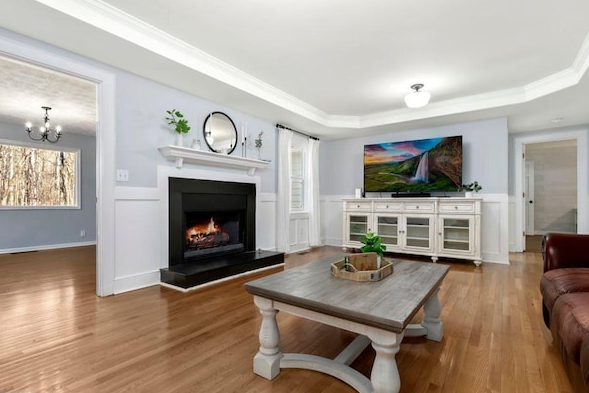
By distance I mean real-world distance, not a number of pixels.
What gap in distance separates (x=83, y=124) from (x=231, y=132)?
338cm

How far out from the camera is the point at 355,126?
516 centimetres

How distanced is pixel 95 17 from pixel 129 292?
235 cm

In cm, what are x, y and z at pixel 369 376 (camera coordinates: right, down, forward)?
(39, 93, 153)

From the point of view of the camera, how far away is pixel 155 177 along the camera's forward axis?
3.19 metres

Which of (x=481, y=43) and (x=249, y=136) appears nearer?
(x=481, y=43)

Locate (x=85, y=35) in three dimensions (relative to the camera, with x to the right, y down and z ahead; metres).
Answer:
(-1.63, -1.25, 2.34)

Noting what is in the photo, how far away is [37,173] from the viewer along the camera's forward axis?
224 inches

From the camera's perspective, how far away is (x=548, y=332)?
6.64ft

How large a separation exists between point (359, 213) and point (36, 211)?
19.4 ft

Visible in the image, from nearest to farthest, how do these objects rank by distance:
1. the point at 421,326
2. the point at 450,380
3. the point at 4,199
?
the point at 450,380
the point at 421,326
the point at 4,199

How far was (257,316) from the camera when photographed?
7.52 ft

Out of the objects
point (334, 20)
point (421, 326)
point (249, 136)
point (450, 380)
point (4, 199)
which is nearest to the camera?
point (450, 380)

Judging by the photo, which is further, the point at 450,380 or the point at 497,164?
the point at 497,164

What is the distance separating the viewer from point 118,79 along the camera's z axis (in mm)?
2908

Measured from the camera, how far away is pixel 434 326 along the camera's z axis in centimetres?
191

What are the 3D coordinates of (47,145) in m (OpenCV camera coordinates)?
(-4.77, -0.98, 5.75)

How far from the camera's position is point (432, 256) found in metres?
4.45

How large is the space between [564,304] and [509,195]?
4.63 m

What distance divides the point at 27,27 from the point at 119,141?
1029 mm

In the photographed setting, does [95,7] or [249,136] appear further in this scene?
[249,136]

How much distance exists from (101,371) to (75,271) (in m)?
2.89

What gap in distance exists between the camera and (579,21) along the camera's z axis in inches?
95.1
